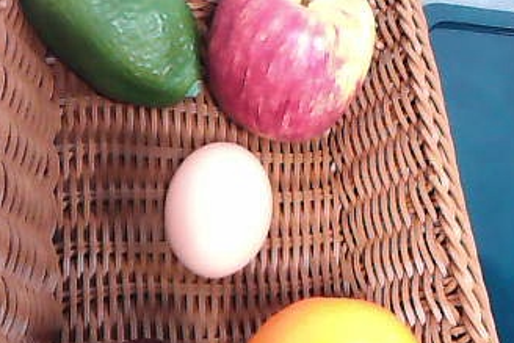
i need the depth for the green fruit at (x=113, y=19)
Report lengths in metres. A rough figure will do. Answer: around 0.28 m
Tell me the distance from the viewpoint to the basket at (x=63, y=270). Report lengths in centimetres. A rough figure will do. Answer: around 29 cm
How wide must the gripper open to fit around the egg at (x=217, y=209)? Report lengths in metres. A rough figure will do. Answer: around 0.04 m
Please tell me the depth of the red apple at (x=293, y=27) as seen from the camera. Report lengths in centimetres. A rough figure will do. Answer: around 28 cm
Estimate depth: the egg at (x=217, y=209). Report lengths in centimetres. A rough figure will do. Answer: around 28 cm
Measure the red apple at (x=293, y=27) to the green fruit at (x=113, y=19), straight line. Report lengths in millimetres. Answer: around 71 mm
